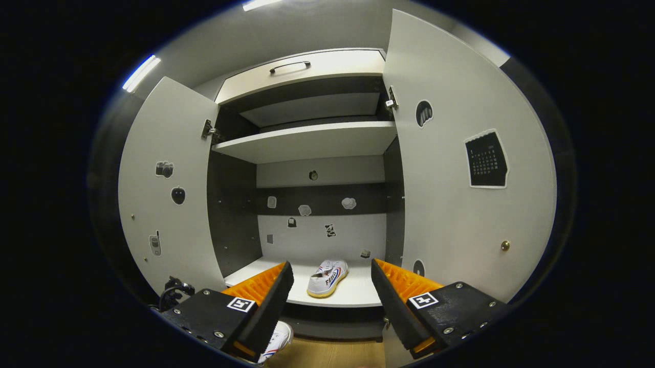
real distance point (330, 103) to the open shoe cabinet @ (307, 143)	0.188 metres
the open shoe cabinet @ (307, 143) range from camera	0.400 metres
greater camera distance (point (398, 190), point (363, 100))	point (363, 100)
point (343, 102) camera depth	0.449 metres
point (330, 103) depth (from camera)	0.452 metres
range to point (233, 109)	0.402 metres
